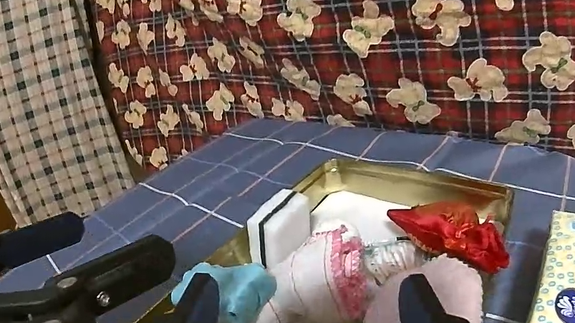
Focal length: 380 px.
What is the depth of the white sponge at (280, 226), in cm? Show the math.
Real size ~ 6.3 cm
Endpoints: (251, 253), (308, 201)
Size in pixels = sqrt((308 - 251)**2 + (253 - 201)**2) = 77 px
Depth = focal length * real size / size in pixels = 380 * 6.3 / 77 = 31.1 cm
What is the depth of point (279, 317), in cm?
22.6
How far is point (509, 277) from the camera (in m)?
0.273
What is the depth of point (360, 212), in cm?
37.2
